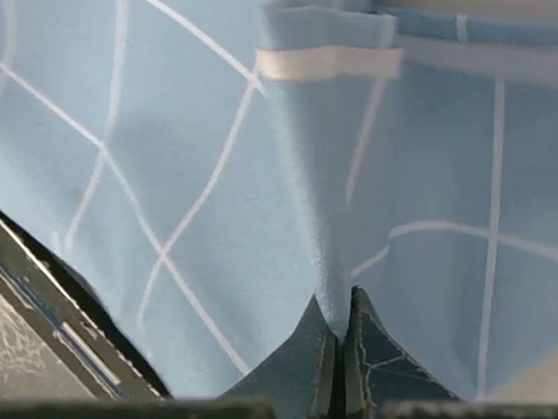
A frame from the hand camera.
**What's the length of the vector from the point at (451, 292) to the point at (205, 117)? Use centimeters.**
13.3 centimeters.

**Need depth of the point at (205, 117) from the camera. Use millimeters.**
258 millimeters.

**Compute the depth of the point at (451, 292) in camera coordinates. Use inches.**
8.3 inches.

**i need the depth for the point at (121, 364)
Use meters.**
0.462 meters.

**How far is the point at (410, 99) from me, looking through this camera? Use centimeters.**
18.2 centimeters.

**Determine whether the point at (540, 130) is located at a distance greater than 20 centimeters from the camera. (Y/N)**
N.

